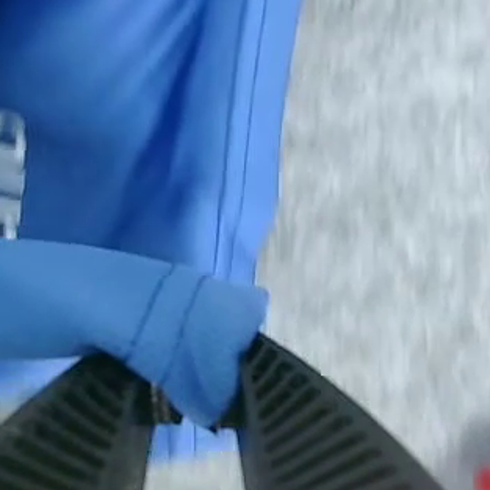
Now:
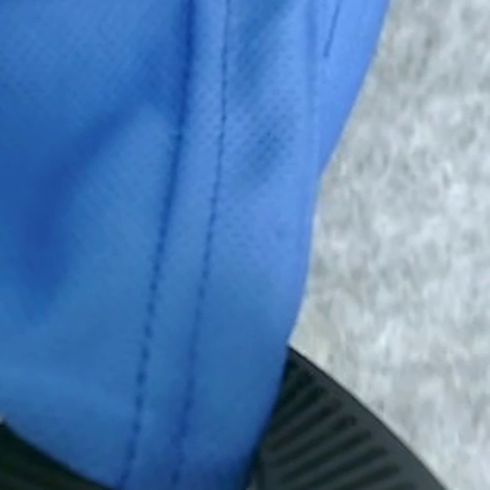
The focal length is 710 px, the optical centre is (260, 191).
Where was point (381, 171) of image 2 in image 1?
[325, 78]
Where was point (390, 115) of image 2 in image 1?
[330, 44]
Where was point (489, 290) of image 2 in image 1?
[389, 150]
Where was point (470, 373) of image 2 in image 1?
[378, 199]
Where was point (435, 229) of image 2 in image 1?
[358, 113]
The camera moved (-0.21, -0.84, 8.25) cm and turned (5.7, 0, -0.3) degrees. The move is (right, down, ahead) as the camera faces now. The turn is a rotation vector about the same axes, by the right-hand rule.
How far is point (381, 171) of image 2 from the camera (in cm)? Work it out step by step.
Match in image 1: (325, 78)
Lens distortion: small
Corrected for the turn = (325, 78) rotated by (-5.7, 0, 0.3) degrees = (325, 150)
Parallax in x = 325 - 381 = -56 px
Pixels from centre = 325 - 260 = 65 px
Depth = (focal length · move right - pixels from centre · move ahead) / parallax = (710 · (-0.21) - 65 · 8.25) / (-56) = (-149.1 - 536.25) / (-56) = -685.35 / (-56) = 12.2 cm
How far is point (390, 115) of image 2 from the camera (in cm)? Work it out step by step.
Match in image 1: (330, 44)
Lens distortion: small
Corrected for the turn = (330, 44) rotated by (-5.7, 0, 0.3) degrees = (329, 117)
Parallax in x = 329 - 390 = -61 px
Pixels from centre = 329 - 260 = 69 px
Depth = (focal length · move right - pixels from centre · move ahead) / parallax = (710 · (-0.21) - 69 · 8.25) / (-61) = (-149.1 - 569.25) / (-61) = -718.35 / (-61) = 11.8 cm
